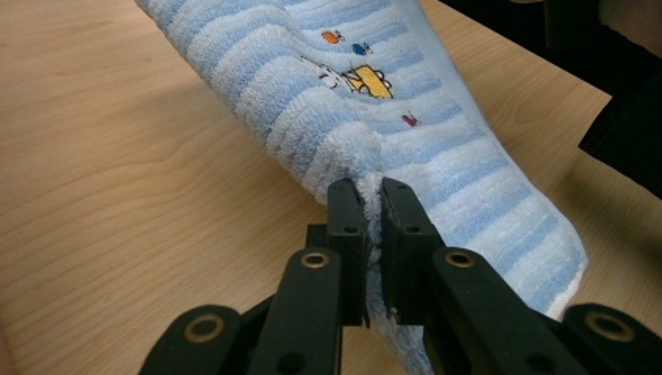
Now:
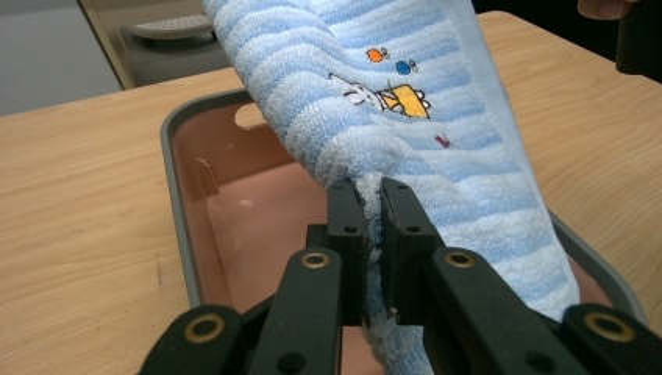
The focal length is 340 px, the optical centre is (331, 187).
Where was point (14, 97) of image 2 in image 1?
out of view
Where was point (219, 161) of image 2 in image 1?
out of view
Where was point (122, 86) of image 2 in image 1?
out of view
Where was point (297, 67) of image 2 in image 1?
moved
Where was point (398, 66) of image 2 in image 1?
moved
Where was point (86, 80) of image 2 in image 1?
out of view
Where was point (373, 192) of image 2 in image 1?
moved
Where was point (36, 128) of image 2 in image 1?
out of view
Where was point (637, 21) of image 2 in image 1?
moved
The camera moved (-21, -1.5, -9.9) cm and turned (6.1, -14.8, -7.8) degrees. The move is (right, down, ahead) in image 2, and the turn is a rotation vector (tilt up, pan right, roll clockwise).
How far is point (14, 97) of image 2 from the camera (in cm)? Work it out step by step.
Match in image 1: out of view, so can't triangulate
Depth: about 109.4 cm
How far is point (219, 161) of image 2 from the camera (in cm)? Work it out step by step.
Match in image 1: out of view, so can't triangulate
Depth: about 29.7 cm
